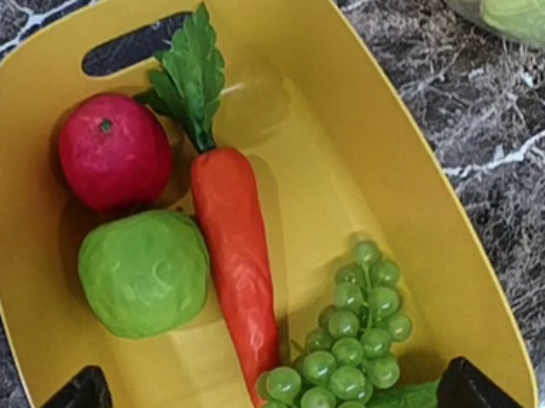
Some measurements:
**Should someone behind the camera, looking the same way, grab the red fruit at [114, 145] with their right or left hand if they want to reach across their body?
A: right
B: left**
A: right

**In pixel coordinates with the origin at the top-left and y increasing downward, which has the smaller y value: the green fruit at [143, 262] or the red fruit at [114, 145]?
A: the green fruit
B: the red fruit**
B: the red fruit

